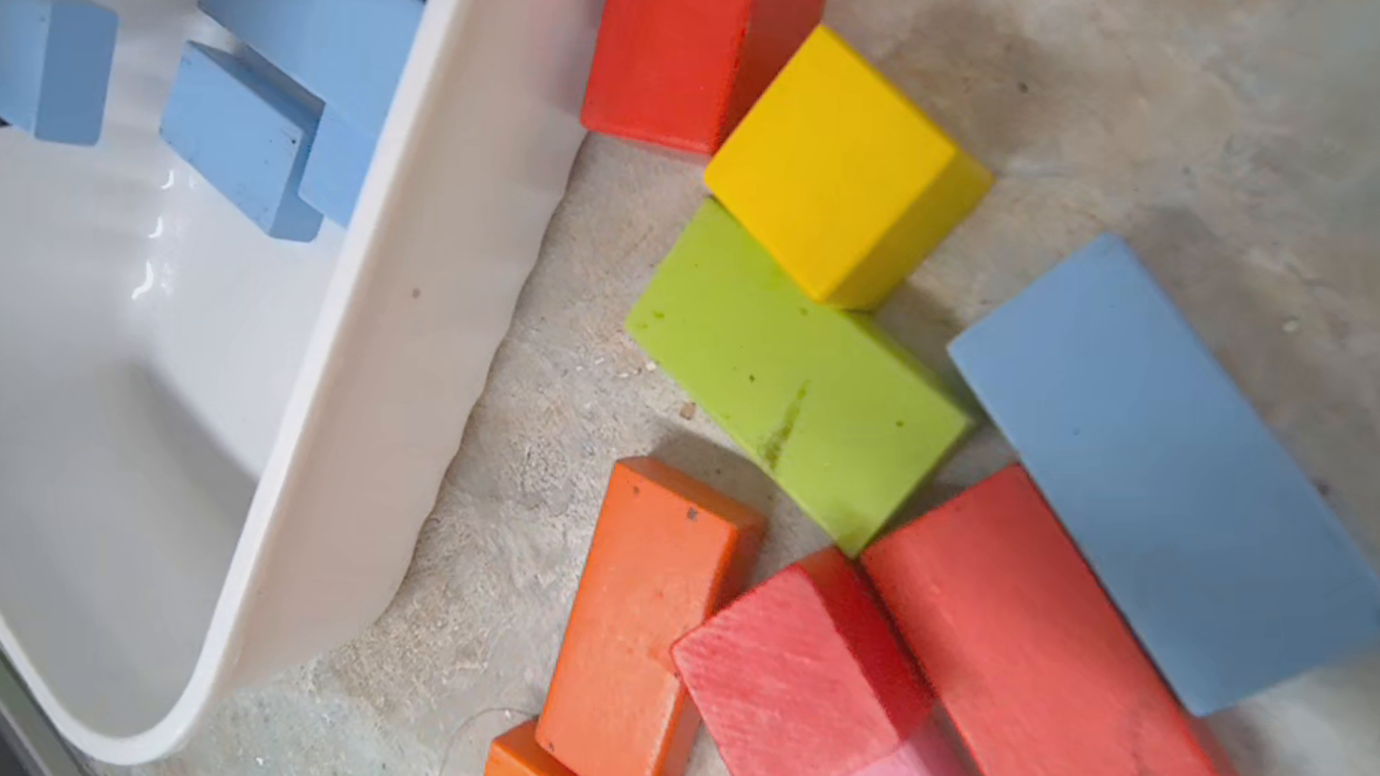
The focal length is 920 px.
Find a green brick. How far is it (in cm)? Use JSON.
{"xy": [827, 401], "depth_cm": 16.3}
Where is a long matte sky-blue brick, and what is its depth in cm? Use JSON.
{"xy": [1247, 591], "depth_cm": 13.0}
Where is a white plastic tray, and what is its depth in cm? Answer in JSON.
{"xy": [186, 401], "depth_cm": 29.0}
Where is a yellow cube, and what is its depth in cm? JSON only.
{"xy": [835, 173], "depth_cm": 14.8}
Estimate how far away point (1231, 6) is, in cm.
14.2
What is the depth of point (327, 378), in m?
0.16
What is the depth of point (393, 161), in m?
0.15
